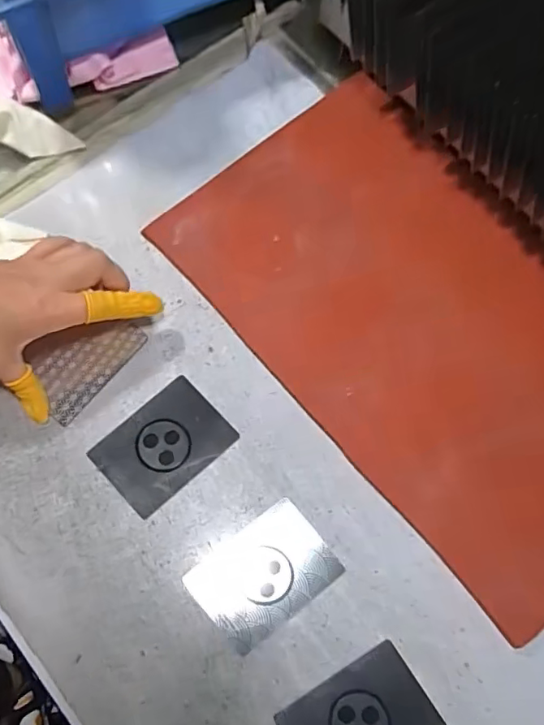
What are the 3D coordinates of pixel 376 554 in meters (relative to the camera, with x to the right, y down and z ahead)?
(0.068, 0.128, 0.335)

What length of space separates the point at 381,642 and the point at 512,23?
1.373ft

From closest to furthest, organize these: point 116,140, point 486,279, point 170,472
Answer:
1. point 170,472
2. point 486,279
3. point 116,140

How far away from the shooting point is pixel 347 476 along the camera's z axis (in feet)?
1.166

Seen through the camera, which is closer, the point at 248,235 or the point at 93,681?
the point at 93,681

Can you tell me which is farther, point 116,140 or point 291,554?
point 116,140

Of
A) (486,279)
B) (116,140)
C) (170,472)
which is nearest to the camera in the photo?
(170,472)

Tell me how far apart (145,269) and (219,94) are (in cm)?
16.7

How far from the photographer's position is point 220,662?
29.6 centimetres

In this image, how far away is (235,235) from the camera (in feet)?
1.394

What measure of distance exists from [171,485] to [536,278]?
300mm

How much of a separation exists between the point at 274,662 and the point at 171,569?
8.7cm

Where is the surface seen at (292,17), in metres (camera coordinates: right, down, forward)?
(0.012, -0.281, 0.531)

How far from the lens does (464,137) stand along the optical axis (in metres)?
0.436

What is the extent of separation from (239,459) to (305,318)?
11.4 cm

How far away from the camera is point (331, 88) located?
0.500 metres

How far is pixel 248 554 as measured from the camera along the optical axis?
1.068 feet

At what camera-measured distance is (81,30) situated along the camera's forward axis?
1.430 ft

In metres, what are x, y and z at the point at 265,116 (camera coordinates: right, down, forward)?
(-0.010, -0.188, 0.481)

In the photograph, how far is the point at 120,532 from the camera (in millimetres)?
325

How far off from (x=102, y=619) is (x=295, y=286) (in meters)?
0.267

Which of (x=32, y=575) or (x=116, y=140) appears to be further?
(x=116, y=140)

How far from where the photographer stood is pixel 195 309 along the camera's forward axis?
0.402 m
